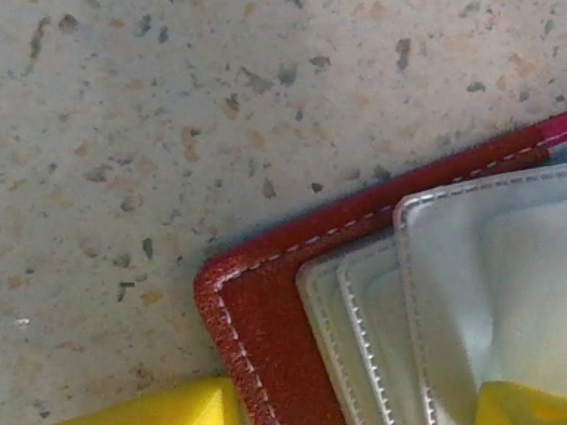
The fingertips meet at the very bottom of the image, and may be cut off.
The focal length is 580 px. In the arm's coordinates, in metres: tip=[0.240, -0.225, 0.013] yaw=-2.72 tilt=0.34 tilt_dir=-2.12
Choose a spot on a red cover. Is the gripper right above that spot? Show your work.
Red cover: at (247, 295)
Where the gripper would land: (355, 409)
Offset right in the picture ≈ -0.017 m
Offset up in the picture ≈ 0.022 m
Picture right, in the arm's axes = (cos(yaw), sin(yaw)) = (cos(-2.72), sin(-2.72)) = (-0.912, -0.409)
Picture up, in the arm's axes = (-sin(yaw), cos(yaw)) = (0.409, -0.912)
Move = offset right × picture right + offset up × picture up = -0.017 × (-0.912, -0.409) + 0.022 × (0.409, -0.912) = (0.025, -0.013) m
Goal = tip + move = (0.240, -0.225) + (0.025, -0.013) = (0.265, -0.238) m
Length of the move = √(0.025² + (-0.013)²) = 0.028 m
Lined up (within 0.02 m)? 0.028 ≥ 0.02, so no
